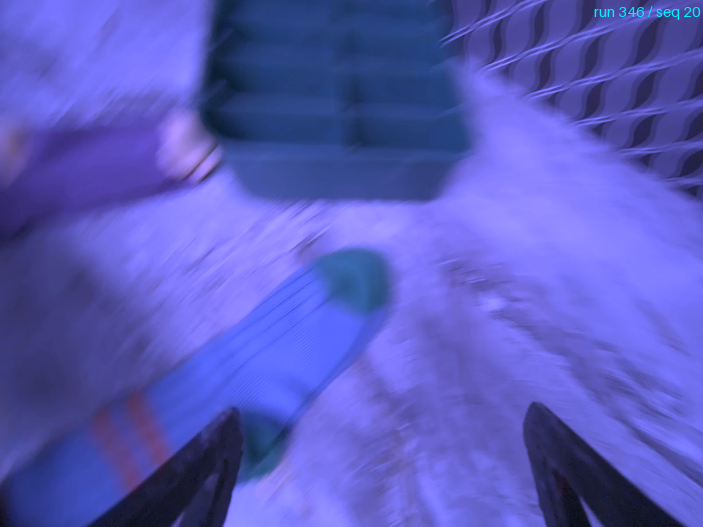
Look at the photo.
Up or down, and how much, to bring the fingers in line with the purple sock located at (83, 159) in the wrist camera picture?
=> up: 0.04 meters
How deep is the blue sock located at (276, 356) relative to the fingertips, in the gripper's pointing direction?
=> 0.13 meters
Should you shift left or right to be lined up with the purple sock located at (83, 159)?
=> left
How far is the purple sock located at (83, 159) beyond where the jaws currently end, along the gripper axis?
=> 0.22 meters
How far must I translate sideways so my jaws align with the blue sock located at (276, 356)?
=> left: 0.09 meters
